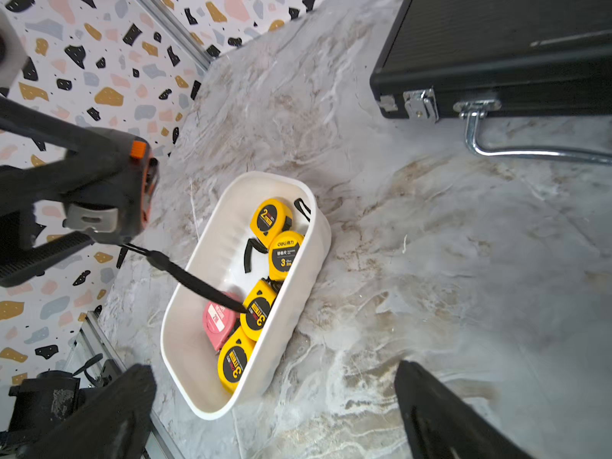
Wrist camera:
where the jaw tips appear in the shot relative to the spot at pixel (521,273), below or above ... Below.
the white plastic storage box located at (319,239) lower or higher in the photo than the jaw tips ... Higher.
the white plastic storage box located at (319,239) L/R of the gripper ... Right.
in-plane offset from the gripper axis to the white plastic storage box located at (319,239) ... Right 0.044 metres / down 0.041 metres.
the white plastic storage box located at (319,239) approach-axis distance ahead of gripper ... 0.173 metres.
